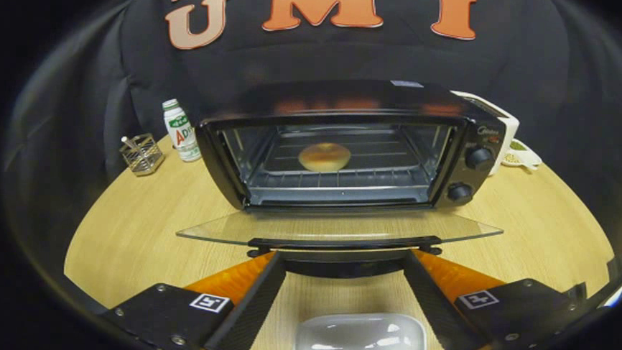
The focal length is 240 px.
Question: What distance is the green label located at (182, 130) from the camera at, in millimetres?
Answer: roughly 534 millimetres

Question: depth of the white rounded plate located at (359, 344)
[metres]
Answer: roughly 0.181 metres

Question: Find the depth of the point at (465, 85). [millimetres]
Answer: roughly 622 millimetres

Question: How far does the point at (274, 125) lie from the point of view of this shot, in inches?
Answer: roughly 10.1 inches

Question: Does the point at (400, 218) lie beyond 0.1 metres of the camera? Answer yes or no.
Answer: yes

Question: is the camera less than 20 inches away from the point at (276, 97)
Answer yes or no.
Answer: yes

